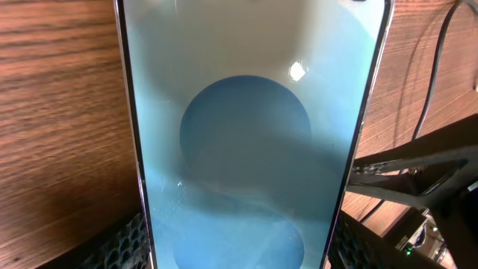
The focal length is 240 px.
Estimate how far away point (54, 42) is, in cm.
6.1
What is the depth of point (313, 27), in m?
0.061
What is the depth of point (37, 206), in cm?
7.3
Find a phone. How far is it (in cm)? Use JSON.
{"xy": [249, 70], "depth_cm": 6.4}
